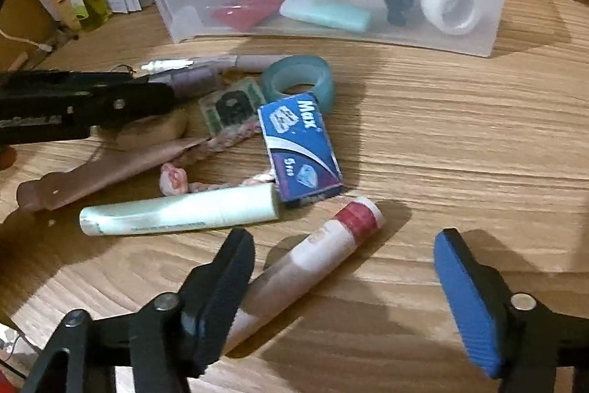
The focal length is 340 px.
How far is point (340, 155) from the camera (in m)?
0.16
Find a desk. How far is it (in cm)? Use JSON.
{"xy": [511, 139], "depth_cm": 15.4}
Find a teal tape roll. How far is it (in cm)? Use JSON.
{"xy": [299, 79], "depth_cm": 18.9}
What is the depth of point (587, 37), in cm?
21.1
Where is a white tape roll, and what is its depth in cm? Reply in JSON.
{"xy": [451, 3], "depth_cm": 17.5}
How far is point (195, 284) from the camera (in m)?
0.08
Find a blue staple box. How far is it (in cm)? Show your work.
Location: (302, 144)
Opposite edges: (269, 158), (329, 140)
Size in the image = √((329 − 269)² + (158 − 140)²) = 63 px
Physical size ≈ 2.7 cm
Depth = focal length × physical size / size in the image = 340 × 2.7 / 63 = 14.6 cm
